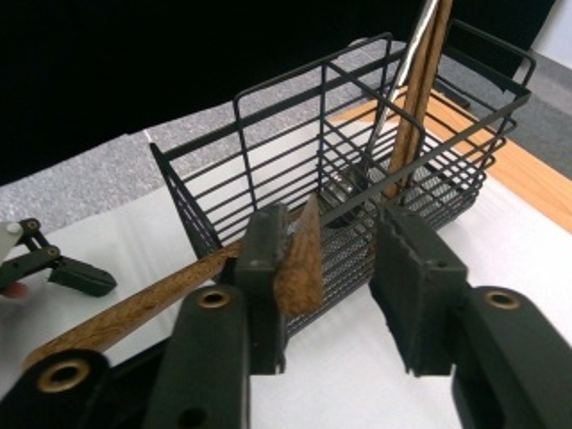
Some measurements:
Q: How far is it from the spot at pixel (333, 245) over to the spot at pixel (202, 117)? [metres] Use a full sentence.
A: The estimated distance from the spot at pixel (202, 117) to the spot at pixel (333, 245) is 1.28 m.
Q: Next: the spot at pixel (68, 247) or the spot at pixel (126, 151), which is closer to the camera? Use a full sentence.
A: From the camera's viewpoint, the closer of the spot at pixel (68, 247) and the spot at pixel (126, 151) is the spot at pixel (68, 247).
Q: Compute the depth of the spot at pixel (202, 117) in camera coordinates. [metres] Use a full sentence.
A: The spot at pixel (202, 117) lies at roughly 1.48 m from the camera.
Q: Quick one: the spot at pixel (204, 206) nearer the lens than the spot at pixel (481, 115)? True or false?
A: true
Q: Which has the larger depth value, the spot at pixel (106, 195) or the spot at pixel (333, 245)? Use a full sentence.
A: Between the spot at pixel (106, 195) and the spot at pixel (333, 245), the greater distance from the camera belongs to the spot at pixel (106, 195).
